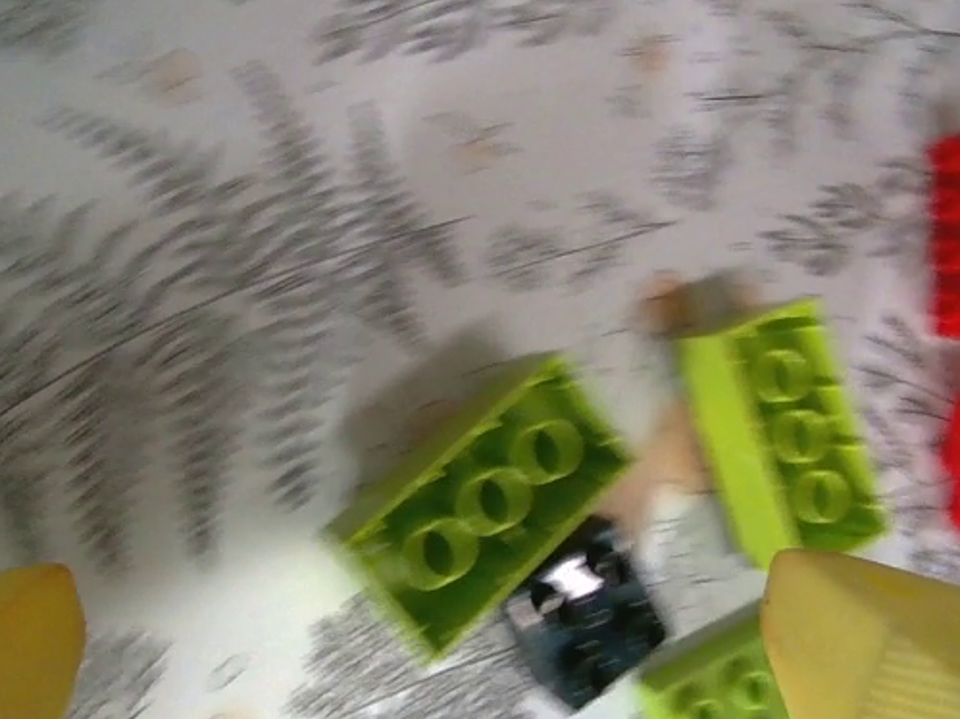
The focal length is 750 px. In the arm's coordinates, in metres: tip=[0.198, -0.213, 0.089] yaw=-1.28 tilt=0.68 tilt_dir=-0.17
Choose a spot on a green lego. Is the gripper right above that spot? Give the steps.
Green lego: pixel (487, 500)
Where the gripper would land: (301, 526)
Offset right in the image ~ 0.037 m
Offset up in the image ~ 0.006 m
Image right, in the arm's axes = (cos(yaw), sin(yaw)) = (cos(-1.28), sin(-1.28)) = (0.287, -0.958)
Image up, in the arm's axes = (-sin(yaw), cos(yaw)) = (0.958, 0.287)
Move = offset right * image right + offset up * image up = 0.037 * (0.287, -0.958) + 0.006 * (0.958, 0.287) = (0.016, -0.034) m
Target = tip + move = (0.198, -0.213) + (0.016, -0.034) = (0.214, -0.247) m
Distance to move = sqrt(0.016**2 + (-0.034)**2) = 0.038 m
Lined up (within 0.02 m)? 0.038 >= 0.02, so no
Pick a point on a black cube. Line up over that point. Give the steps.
Black cube: pixel (591, 616)
Where the gripper would land: (301, 526)
Offset right in the image ~ 0.061 m
Offset up in the image ~ -0.020 m
Image right, in the arm's axes = (cos(yaw), sin(yaw)) = (cos(-1.28), sin(-1.28)) = (0.287, -0.958)
Image up, in the arm's axes = (-sin(yaw), cos(yaw)) = (0.958, 0.287)
Move = offset right * image right + offset up * image up = 0.061 * (0.287, -0.958) + (-0.020) * (0.958, 0.287) = (-0.002, -0.064) m
Target = tip + move = (0.198, -0.213) + (-0.002, -0.064) = (0.196, -0.277) m
Distance to move = sqrt((-0.002)**2 + (-0.064)**2) = 0.064 m
Lined up to begin with (within 0.02 m)? 0.064 >= 0.02, so no
